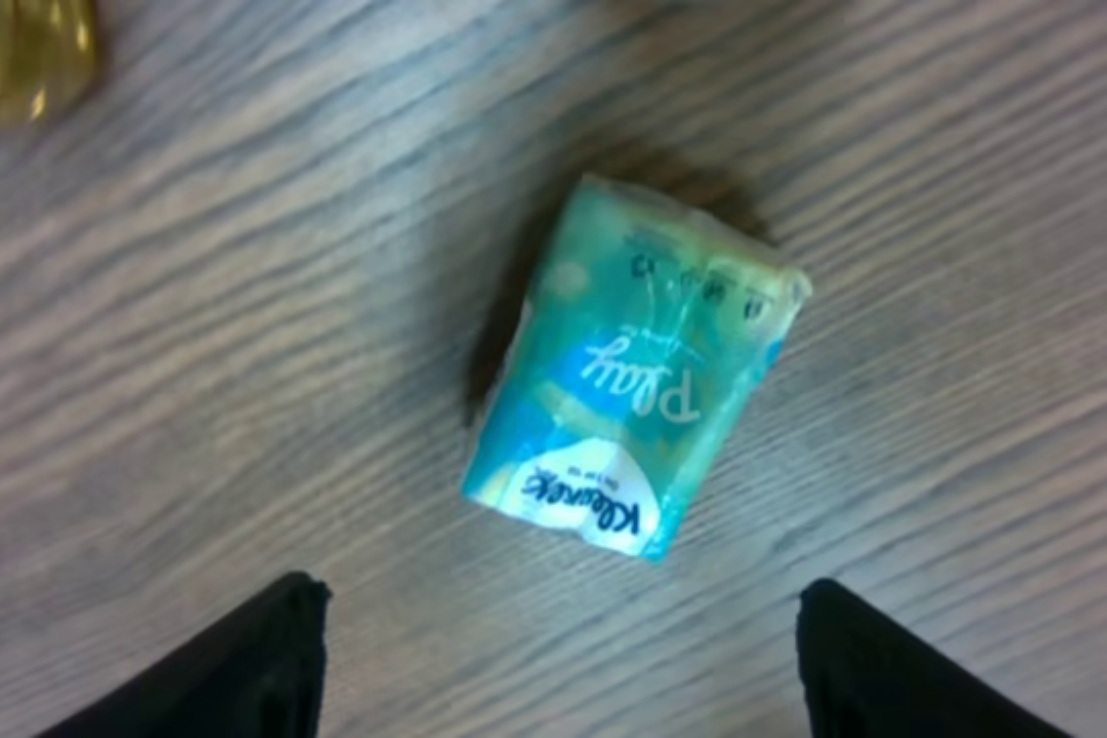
Question: how long is the small teal Kleenex tissue pack at [634, 390] actually, not in the image
Use metres. No need to be exact.
Answer: 0.07m

Question: Before the grasp: does the small teal Kleenex tissue pack at [634, 390] fit within a 0.086m grip aperture? Reply YES or NO.
Answer: YES

Question: camera to the yellow drink bottle at [9, 50] distance pls
Use metres. No need to be exact.
Answer: 0.13m

